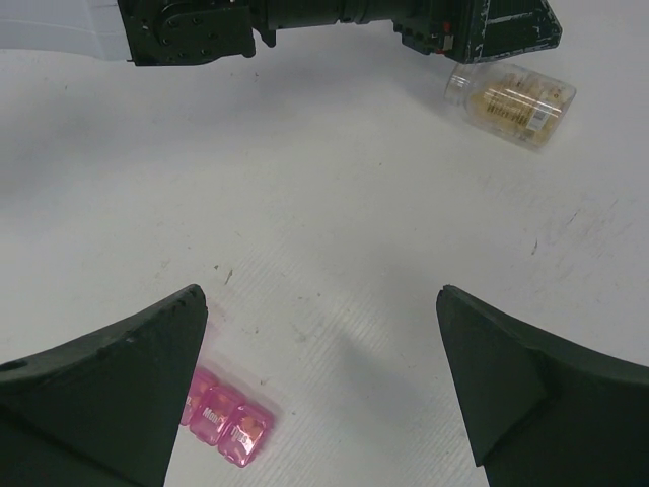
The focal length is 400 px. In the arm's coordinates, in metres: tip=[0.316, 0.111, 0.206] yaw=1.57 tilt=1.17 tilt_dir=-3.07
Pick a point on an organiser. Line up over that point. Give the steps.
Organiser: pixel (223, 426)
Spot straight below the gripper: (364, 330)
Offset right in the image ≈ -0.110 m
Offset up in the image ≈ -0.075 m
Image right, in the arm's axes = (cos(yaw), sin(yaw)) = (cos(1.57), sin(1.57)) = (0.001, 1.000)
Image up, in the arm's axes = (-sin(yaw), cos(yaw)) = (-1.000, 0.001)
Move = offset right × image right + offset up × image up = -0.110 × (0.001, 1.000) + (-0.075) × (-1.000, 0.001) = (0.075, -0.110) m
Goal = tip + move = (0.316, 0.111) + (0.075, -0.110) = (0.391, 0.001) m
Distance to move = √(0.075² + (-0.110)²) = 0.133 m
Lined up before moving (within 0.02 m)? 0.133 ≥ 0.02, so no
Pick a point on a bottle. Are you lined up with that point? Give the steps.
Bottle: pixel (512, 101)
Spot straight below the gripper: (364, 330)
Offset right in the image ≈ 0.130 m
Offset up in the image ≈ 0.180 m
Image right, in the arm's axes = (cos(yaw), sin(yaw)) = (cos(1.57), sin(1.57)) = (0.001, 1.000)
Image up, in the arm's axes = (-sin(yaw), cos(yaw)) = (-1.000, 0.001)
Move = offset right × image right + offset up × image up = 0.130 × (0.001, 1.000) + 0.180 × (-1.000, 0.001) = (-0.180, 0.130) m
Goal = tip + move = (0.316, 0.111) + (-0.180, 0.130) = (0.136, 0.241) m
Distance to move = √((-0.180)² + 0.130²) = 0.222 m
Lined up (within 0.02 m)? 0.222 ≥ 0.02, so no
